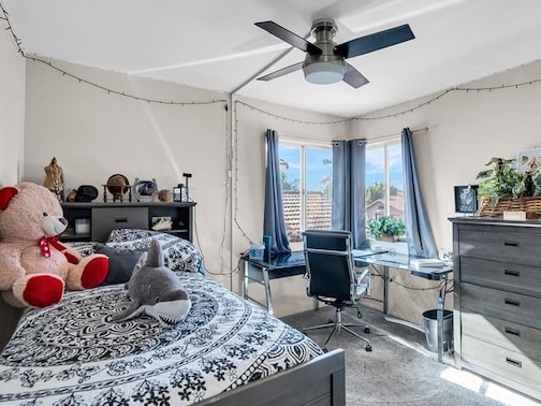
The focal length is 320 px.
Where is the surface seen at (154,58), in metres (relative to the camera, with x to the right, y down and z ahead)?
(-0.94, -1.18, 2.71)

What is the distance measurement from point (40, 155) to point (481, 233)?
3.51m

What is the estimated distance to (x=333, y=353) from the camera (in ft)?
4.29

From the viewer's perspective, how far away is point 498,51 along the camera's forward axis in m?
2.34

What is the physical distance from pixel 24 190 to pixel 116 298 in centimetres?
80

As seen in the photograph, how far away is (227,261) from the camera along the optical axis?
11.5 ft

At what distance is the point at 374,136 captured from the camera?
400 cm

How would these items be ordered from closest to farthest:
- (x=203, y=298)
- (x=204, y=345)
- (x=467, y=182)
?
(x=204, y=345), (x=203, y=298), (x=467, y=182)

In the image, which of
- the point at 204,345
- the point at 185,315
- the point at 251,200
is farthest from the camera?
the point at 251,200

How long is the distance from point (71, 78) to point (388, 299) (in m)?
3.84

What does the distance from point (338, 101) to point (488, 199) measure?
193 centimetres

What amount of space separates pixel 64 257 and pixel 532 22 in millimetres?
3339

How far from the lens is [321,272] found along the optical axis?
2.98 meters

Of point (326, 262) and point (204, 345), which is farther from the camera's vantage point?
point (326, 262)

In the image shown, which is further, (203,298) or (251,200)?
(251,200)

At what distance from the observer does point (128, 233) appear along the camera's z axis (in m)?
2.67

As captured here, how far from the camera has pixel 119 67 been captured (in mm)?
2908

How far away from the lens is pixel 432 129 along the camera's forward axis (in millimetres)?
3295

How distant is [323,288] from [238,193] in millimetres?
1374

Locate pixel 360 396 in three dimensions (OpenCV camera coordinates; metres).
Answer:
(0.63, 1.34, 2.20)

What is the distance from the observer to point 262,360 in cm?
118

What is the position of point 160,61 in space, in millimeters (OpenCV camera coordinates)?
(-905, -1181, 2778)

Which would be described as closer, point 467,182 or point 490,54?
point 490,54
